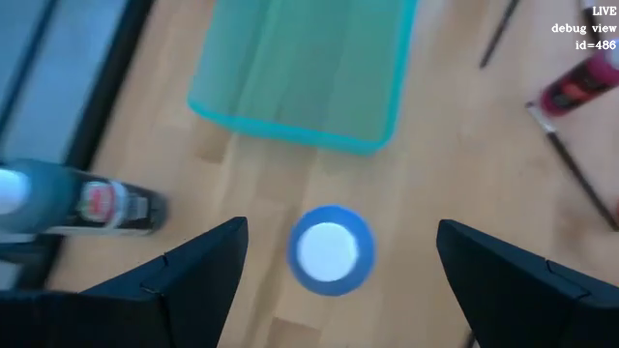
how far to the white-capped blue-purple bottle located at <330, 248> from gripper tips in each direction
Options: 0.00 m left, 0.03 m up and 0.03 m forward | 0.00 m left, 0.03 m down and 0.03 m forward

0.00 m left, 0.03 m down and 0.03 m forward

